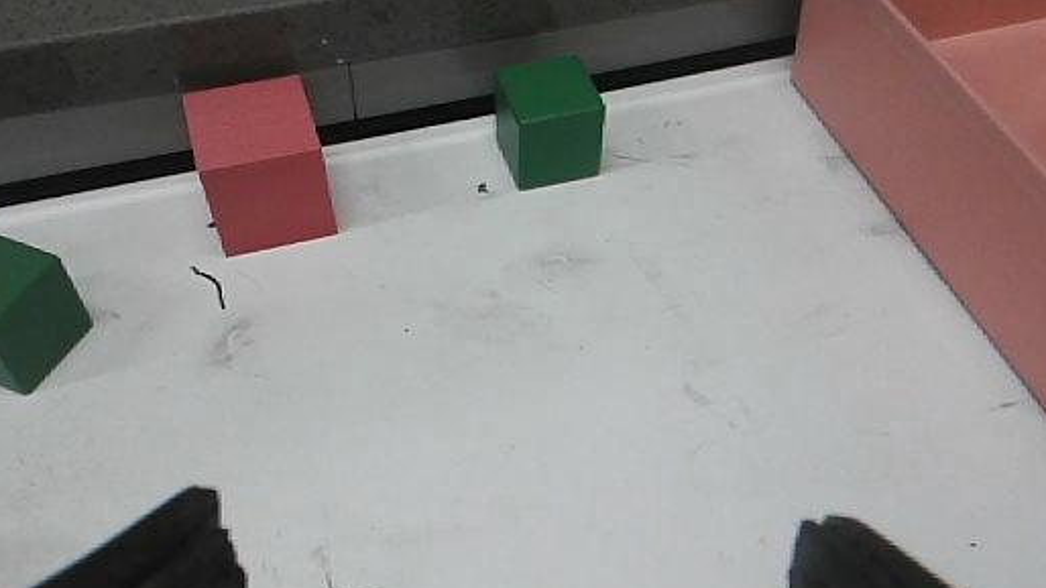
Operator: Figure out the length of the pink cube seen at (257, 145).
Robot: around 8 centimeters
Operator: Could a parallel gripper set to 8.8 centimeters close around the pink cube seen at (257, 145)? Return a boolean.
Robot: true
Operator: Which is closer: the pink cube seen at (257, 145), the pink bin seen at (971, 31)?
Robot: the pink cube
